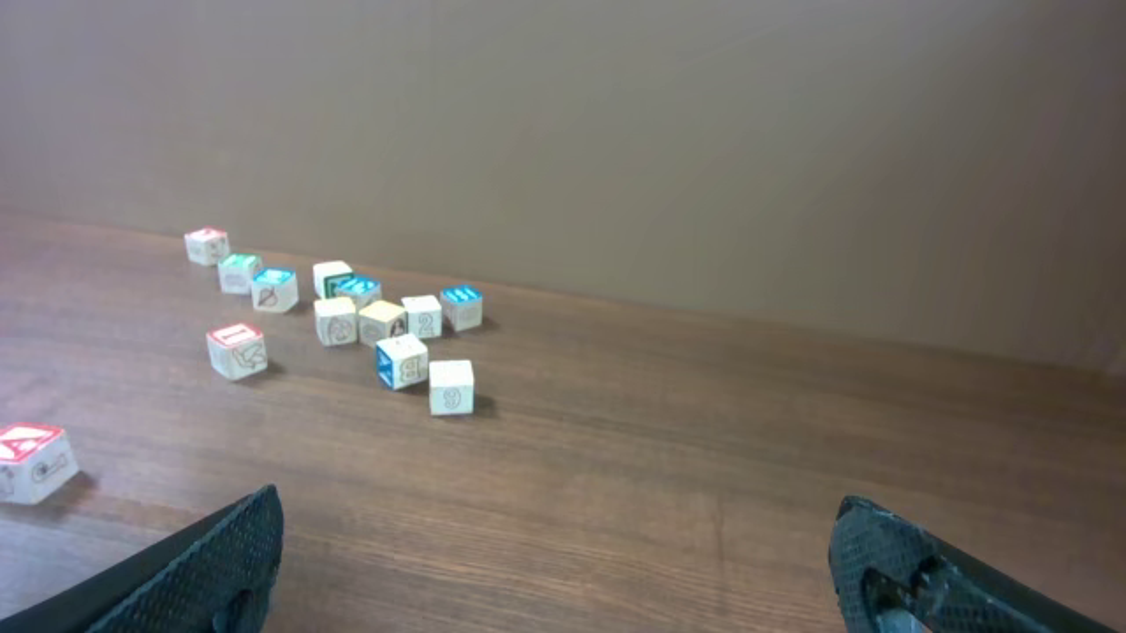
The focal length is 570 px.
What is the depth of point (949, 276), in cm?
58.1
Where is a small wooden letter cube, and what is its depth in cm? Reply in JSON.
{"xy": [37, 456], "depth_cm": 30.6}
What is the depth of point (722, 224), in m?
0.590
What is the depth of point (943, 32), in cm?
49.3
